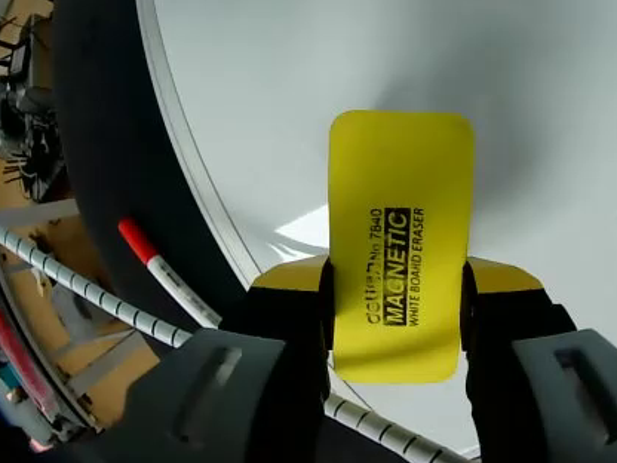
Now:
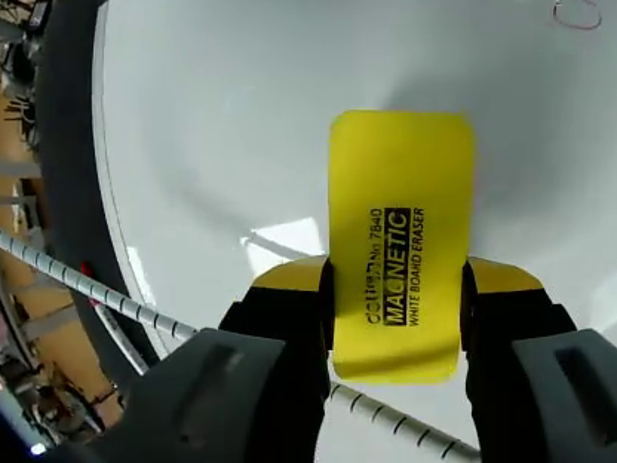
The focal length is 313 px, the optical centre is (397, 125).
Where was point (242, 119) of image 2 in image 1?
out of view
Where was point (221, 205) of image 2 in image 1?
[335, 22]
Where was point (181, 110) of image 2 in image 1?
out of view
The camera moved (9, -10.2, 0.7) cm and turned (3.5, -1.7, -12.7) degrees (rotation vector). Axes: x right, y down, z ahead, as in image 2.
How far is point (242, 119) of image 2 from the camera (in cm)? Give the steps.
Match in image 1: out of view, so can't triangulate
Estimated depth ≈ 17.1 cm
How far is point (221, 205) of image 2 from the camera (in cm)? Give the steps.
Match in image 1: (335, 22)
Lens distortion: too large to triangulate
Estimated depth ≈ 16.5 cm
